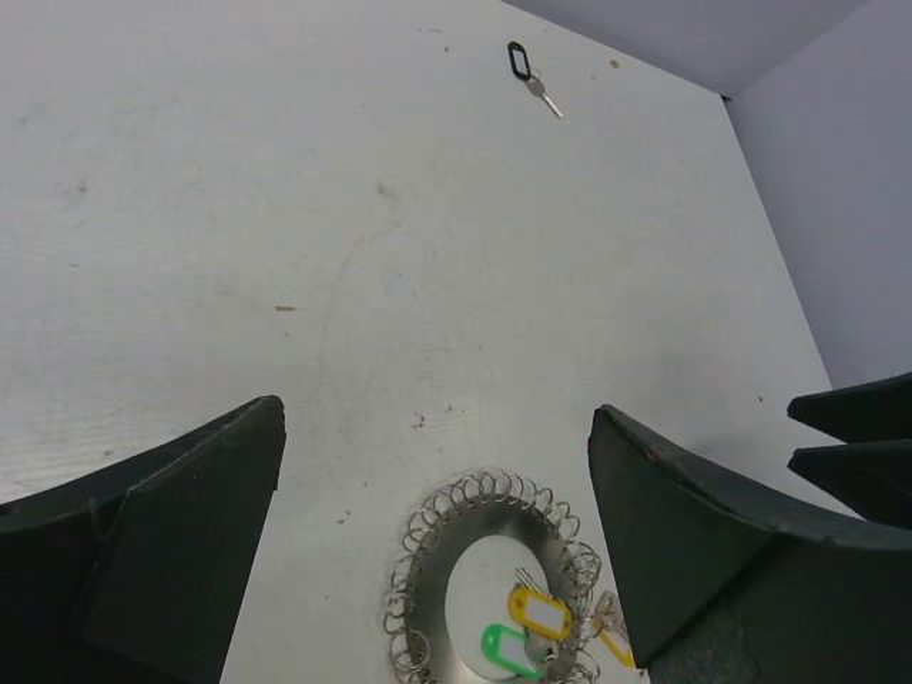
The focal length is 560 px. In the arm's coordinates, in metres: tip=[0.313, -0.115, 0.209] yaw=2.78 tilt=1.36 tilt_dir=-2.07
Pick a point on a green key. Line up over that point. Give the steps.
Green key: pixel (505, 649)
Spot straight below the gripper: (250, 507)
Gap right in the image ≈ 0.168 m
Gap up in the image ≈ -0.071 m
Image right, in the arm's axes = (cos(yaw), sin(yaw)) = (cos(2.78), sin(2.78)) = (-0.935, 0.354)
Image up, in the arm's axes = (-sin(yaw), cos(yaw)) = (-0.354, -0.935)
Move = gap right × image right + gap up × image up = 0.168 × (-0.935, 0.354) + (-0.071) × (-0.354, -0.935) = (-0.132, 0.126) m
Target = tip + move = (0.313, -0.115) + (-0.132, 0.126) = (0.181, 0.011) m
Length of the move = √((-0.132)² + 0.126²) = 0.182 m
Lined up before the move (within 0.02 m)? 0.182 ≥ 0.02, so no
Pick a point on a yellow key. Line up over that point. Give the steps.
Yellow key: pixel (539, 614)
Spot straight below the gripper: (250, 507)
Gap right in the image ≈ 0.195 m
Gap up in the image ≈ -0.051 m
Image right, in the arm's axes = (cos(yaw), sin(yaw)) = (cos(2.78), sin(2.78)) = (-0.935, 0.354)
Image up, in the arm's axes = (-sin(yaw), cos(yaw)) = (-0.354, -0.935)
Move = gap right × image right + gap up × image up = 0.195 × (-0.935, 0.354) + (-0.051) × (-0.354, -0.935) = (-0.164, 0.117) m
Target = tip + move = (0.313, -0.115) + (-0.164, 0.117) = (0.149, 0.002) m
Length of the move = √((-0.164)² + 0.117²) = 0.201 m
Lined up before the move (within 0.02 m)? 0.201 ≥ 0.02, so no
